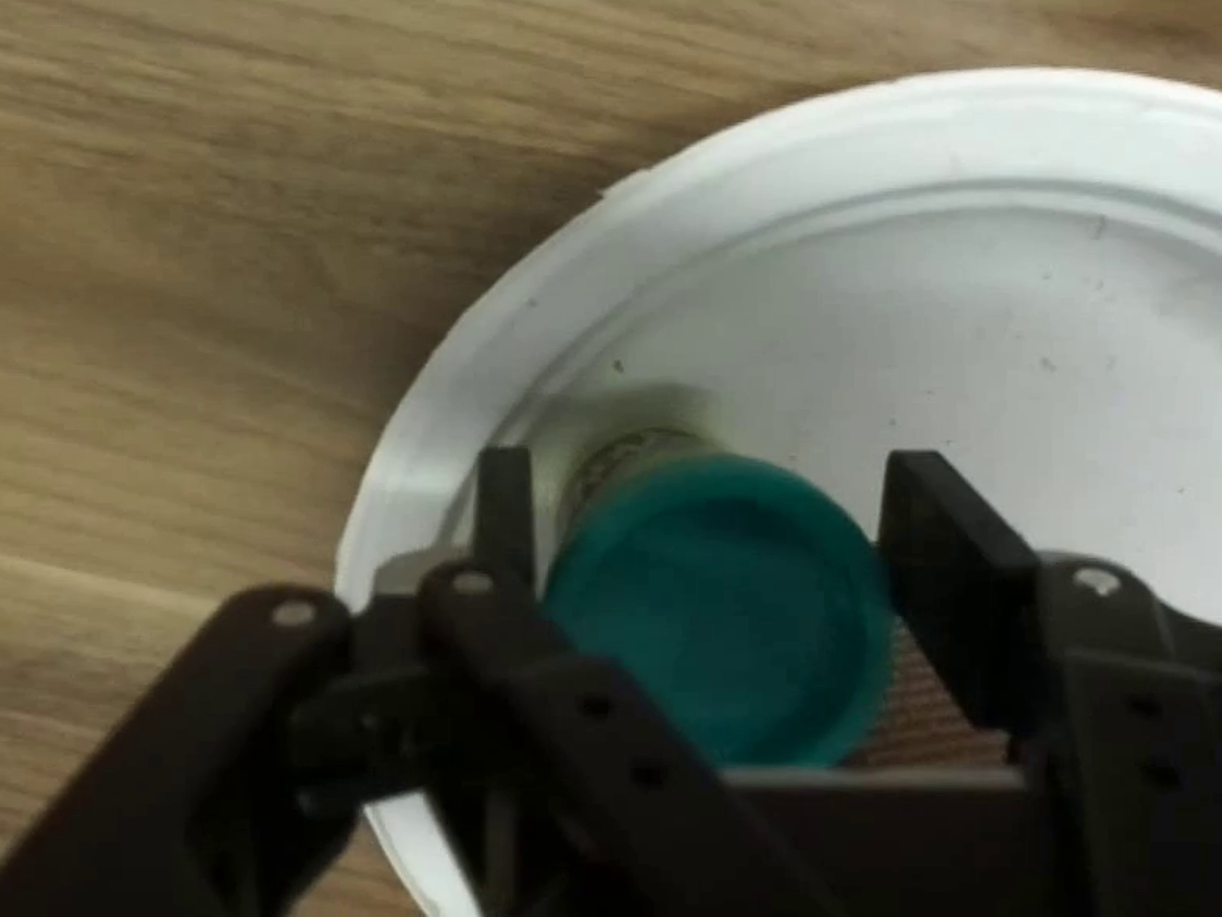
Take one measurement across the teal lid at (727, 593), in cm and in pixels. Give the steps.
Actual span ≈ 5.0 cm
Opposite edges: (608, 490), (873, 719)
Apparent span = √((873 − 608)² + (719 − 490)²) = 350 px
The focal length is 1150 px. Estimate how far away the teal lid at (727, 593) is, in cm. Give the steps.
Depth = focal length × actual span / apparent span = 1150 × 5.0 / 350 = 16.4 cm
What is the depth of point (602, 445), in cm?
21.0
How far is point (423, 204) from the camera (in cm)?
19.6
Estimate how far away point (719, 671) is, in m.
0.170
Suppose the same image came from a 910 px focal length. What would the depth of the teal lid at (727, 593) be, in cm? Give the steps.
Depth = focal length × actual span / apparent span = 910 × 5.0 / 350 = 13.0 cm
